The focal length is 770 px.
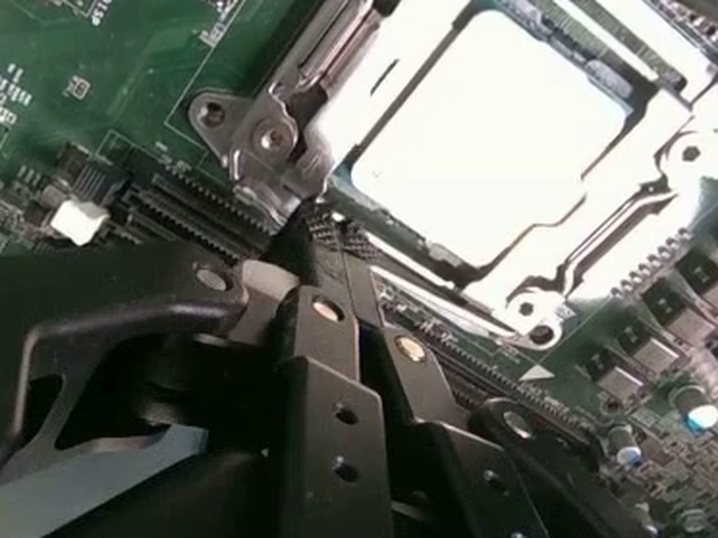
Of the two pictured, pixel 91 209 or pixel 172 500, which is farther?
pixel 91 209

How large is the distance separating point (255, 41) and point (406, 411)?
0.082m

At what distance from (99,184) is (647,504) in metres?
0.175

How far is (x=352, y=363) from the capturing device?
0.110 meters

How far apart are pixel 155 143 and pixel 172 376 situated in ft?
0.231

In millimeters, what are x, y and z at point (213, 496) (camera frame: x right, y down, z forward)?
(-15, 24, 77)

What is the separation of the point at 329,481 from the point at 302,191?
91 mm

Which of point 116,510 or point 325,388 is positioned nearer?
point 116,510

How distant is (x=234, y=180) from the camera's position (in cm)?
16.1

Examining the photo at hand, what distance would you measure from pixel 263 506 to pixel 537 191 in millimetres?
105

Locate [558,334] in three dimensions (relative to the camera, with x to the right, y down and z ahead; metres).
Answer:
(0.047, 0.016, 0.189)

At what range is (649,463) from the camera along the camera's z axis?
0.704 feet

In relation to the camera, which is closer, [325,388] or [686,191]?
[325,388]

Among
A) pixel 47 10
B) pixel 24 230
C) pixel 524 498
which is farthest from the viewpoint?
pixel 24 230

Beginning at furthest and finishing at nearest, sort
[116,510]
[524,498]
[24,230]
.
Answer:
[24,230], [524,498], [116,510]

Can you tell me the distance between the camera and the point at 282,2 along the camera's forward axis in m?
0.147

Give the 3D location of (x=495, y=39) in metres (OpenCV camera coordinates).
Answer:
(0.025, -0.042, 0.145)

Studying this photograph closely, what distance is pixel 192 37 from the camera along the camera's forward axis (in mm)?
149

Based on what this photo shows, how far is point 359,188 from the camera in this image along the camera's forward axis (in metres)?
0.159

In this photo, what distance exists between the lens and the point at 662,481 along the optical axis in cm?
21.9

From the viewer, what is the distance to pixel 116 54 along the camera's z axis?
0.490 ft

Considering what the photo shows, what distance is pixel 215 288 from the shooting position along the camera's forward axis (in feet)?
0.353

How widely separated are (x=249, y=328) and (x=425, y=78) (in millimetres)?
64
